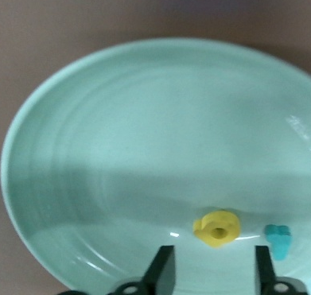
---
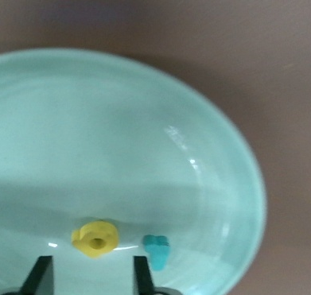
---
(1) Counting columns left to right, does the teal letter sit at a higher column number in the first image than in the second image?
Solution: Yes.
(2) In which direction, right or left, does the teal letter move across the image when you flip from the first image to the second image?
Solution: Left.
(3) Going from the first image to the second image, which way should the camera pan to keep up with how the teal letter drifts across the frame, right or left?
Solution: Left.
